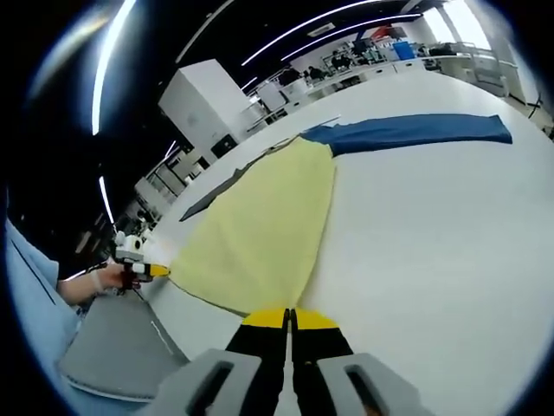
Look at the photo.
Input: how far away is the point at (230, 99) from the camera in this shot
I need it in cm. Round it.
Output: Around 249 cm.
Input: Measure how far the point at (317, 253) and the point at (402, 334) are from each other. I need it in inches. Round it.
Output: Around 4 in.
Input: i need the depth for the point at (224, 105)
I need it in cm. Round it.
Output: Around 241 cm.
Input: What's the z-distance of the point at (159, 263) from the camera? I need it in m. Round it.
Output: Around 0.46 m.
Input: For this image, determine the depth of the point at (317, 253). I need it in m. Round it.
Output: Around 0.16 m.
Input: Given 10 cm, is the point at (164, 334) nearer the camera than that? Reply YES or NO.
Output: NO.
